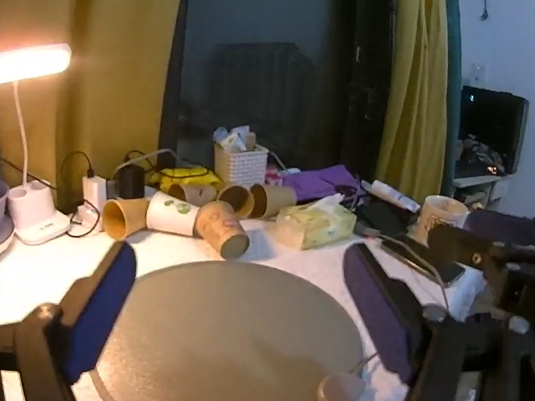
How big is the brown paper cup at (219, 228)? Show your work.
Physical size ≈ 10.1 cm
Edge pixels: (206, 204), (235, 258)
Apparent size = √((235 − 206)² + (258 − 204)²) = 61 px
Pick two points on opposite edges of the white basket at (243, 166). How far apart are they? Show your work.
Physical size ≈ 11.8 cm
Edge pixels: (214, 164), (266, 166)
Apparent size = √((266 − 214)² + (166 − 164)²) = 52 px
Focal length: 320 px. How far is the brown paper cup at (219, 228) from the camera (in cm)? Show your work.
Distance = focal length × physical size ÷ apparent size = 320 × 10.1 ÷ 61 = 53.0 cm
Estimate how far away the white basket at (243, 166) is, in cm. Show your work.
Distance = focal length × physical size ÷ apparent size = 320 × 11.8 ÷ 52 = 72.6 cm
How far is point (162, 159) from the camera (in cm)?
70.6
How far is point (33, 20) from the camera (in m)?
0.398
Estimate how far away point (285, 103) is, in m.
1.084
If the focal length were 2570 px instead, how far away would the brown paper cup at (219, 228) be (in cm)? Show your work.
Distance = focal length × physical size ÷ apparent size = 2570 × 10.1 ÷ 61 = 425.5 cm
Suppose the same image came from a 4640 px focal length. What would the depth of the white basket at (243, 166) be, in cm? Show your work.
Distance = focal length × physical size ÷ apparent size = 4640 × 11.8 ÷ 52 = 1052.9 cm
